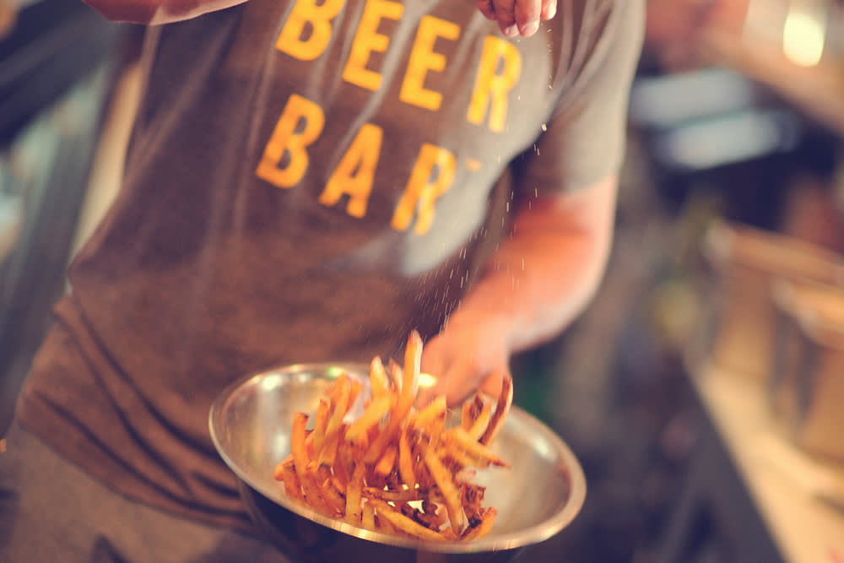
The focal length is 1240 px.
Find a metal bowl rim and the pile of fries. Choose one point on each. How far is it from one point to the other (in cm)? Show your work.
Metal bowl rim: pixel (406, 542), depth ≈ 89.1 cm
Pile of fries: pixel (397, 456), depth ≈ 98.5 cm
Difference across the image ≈ 4.9 cm
Depth difference = 98.5 − 89.1 = 9.4 cm
Distance = √(difference across the image² + depth difference²) = √(4.9² + 9.4²) = 10.6 cm
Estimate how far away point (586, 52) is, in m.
1.222
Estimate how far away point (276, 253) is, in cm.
117.4
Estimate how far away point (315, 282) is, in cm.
118.8
